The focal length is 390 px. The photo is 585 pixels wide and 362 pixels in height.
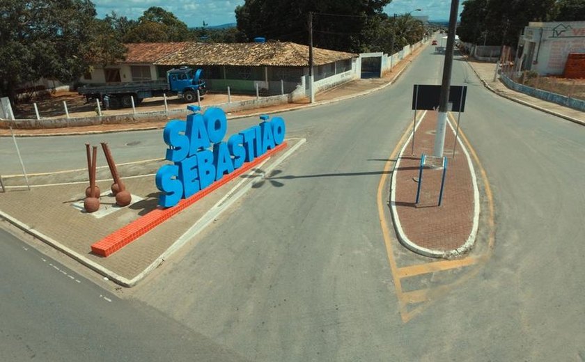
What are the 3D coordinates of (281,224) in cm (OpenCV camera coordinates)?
(-29, 111, 991)

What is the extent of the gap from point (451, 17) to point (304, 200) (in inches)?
287

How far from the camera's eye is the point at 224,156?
12477mm

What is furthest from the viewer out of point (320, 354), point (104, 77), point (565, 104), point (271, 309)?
point (104, 77)

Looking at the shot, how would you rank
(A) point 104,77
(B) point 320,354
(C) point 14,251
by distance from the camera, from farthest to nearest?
(A) point 104,77
(C) point 14,251
(B) point 320,354

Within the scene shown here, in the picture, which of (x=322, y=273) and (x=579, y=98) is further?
(x=579, y=98)

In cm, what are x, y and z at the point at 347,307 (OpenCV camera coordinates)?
(96, 219, 673)

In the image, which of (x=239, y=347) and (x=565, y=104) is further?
(x=565, y=104)

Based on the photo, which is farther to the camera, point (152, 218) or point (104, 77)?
point (104, 77)

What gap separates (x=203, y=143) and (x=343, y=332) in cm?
688

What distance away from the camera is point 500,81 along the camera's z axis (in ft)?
130

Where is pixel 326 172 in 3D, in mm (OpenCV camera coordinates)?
(1181, -280, 13594)

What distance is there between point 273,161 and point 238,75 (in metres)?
23.7

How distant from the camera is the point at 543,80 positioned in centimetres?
3653

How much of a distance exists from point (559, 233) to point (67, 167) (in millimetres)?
16995

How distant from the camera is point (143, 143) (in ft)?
63.9

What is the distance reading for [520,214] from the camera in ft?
32.8

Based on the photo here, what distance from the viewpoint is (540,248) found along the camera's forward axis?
8383mm

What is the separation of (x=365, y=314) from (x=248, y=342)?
78.8 inches

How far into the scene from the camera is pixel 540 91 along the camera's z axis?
29109 millimetres

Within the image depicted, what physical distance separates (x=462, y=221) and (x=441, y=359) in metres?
4.67

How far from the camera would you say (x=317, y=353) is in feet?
18.9

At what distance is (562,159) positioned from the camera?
14.3m
